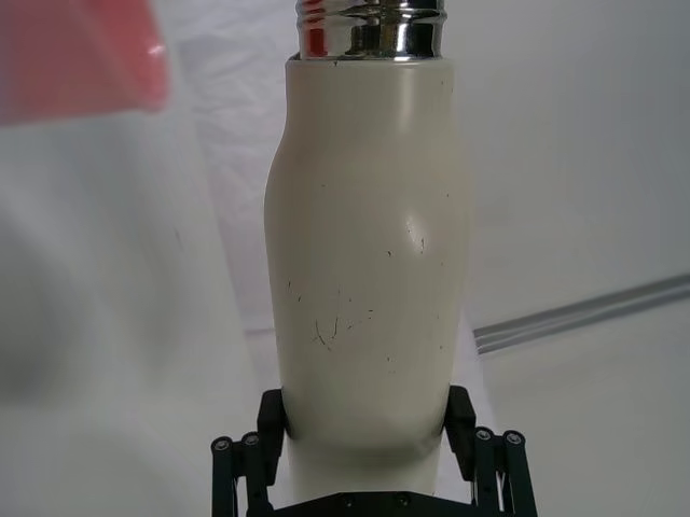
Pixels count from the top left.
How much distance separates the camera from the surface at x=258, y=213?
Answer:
Approx. 23.7 in.
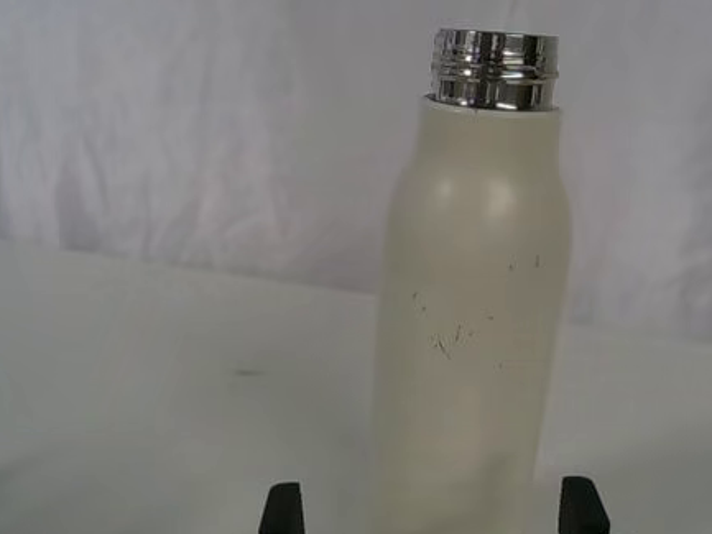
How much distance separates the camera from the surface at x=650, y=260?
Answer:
Approx. 22.2 in.
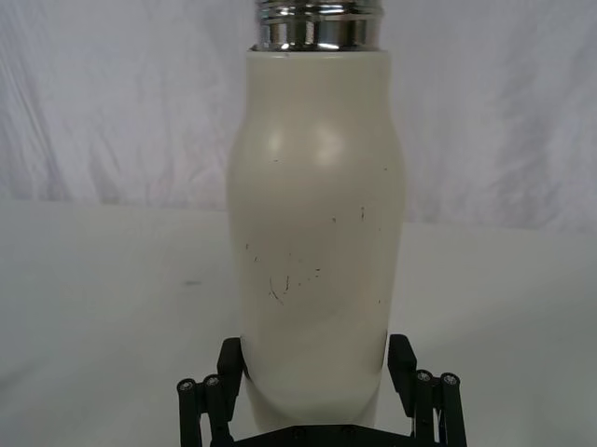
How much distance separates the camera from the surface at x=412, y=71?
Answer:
Approx. 16.9 in.
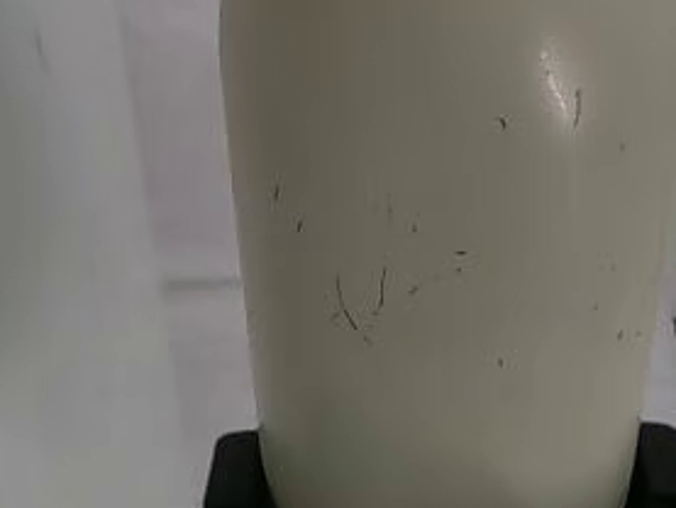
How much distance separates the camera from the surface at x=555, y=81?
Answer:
Approx. 4.2 in.
